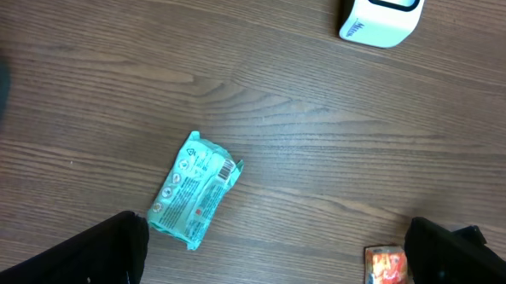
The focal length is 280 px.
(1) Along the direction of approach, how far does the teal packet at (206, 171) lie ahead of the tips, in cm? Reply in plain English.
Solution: In the pointing direction, the distance still to close between the jaws and the teal packet at (206, 171) is 20.7 centimeters.
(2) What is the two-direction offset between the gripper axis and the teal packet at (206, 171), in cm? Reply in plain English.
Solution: To line the gripper up with the teal packet at (206, 171) in its own frame, it should move 8.1 centimeters left and 11.8 centimeters down.
